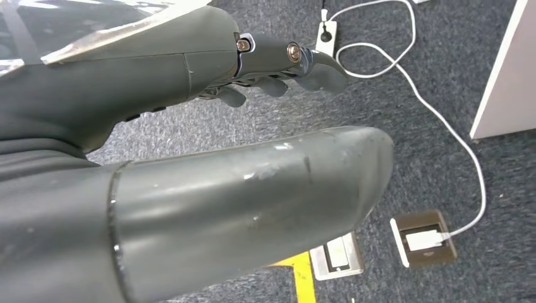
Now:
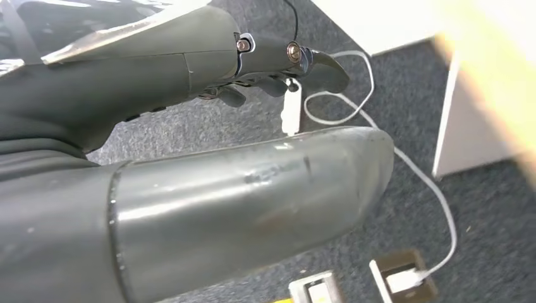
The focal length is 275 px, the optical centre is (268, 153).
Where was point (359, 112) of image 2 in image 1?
[396, 66]
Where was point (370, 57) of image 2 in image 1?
[415, 4]
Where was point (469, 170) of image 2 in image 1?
[513, 134]
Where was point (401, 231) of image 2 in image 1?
[426, 193]
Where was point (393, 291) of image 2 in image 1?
[411, 249]
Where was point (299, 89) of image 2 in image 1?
[331, 39]
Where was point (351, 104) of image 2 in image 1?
[388, 57]
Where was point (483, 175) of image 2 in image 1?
[528, 141]
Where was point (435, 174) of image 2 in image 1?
[472, 136]
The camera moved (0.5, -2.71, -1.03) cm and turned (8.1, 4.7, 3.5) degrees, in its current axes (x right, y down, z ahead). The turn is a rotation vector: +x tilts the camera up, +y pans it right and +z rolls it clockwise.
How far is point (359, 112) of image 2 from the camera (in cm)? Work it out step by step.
Match in image 1: (396, 66)
Lens distortion: small
Without the rotation = (396, 66) rotated by (-8.1, -4.7, -3.5) degrees = (362, 103)
Shift in y = 103 - 112 = -9 px, too small to triangulate
Depth ≈ 83.8 cm
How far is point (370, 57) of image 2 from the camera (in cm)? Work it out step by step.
Match in image 1: (415, 4)
Lens distortion: small
Without the rotation = (415, 4) rotated by (-8.1, -4.7, -3.5) degrees = (372, 48)
Shift in y = 48 - 57 = -9 px, too small to triangulate
Depth ≈ 94.0 cm
